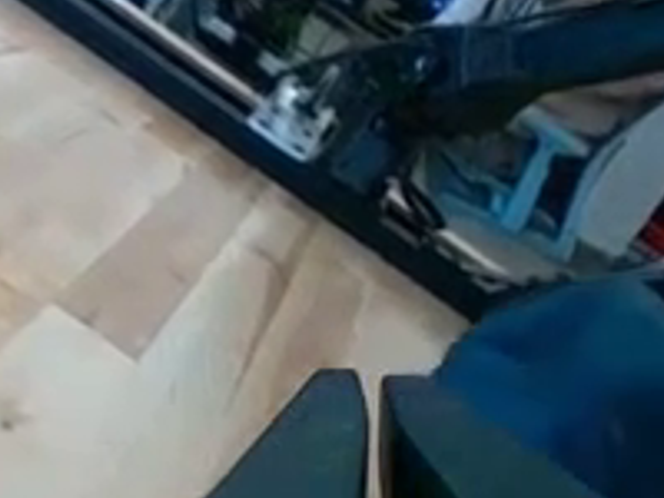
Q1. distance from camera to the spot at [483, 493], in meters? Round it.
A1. 0.08 meters

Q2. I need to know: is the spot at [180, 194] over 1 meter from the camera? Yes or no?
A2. no

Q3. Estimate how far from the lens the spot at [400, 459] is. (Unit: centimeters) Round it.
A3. 9 centimeters

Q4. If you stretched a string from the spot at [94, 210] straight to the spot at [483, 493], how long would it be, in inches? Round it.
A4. 20 inches

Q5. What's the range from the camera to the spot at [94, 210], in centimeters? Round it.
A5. 56 centimeters

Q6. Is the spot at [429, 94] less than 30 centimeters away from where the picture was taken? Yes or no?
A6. no

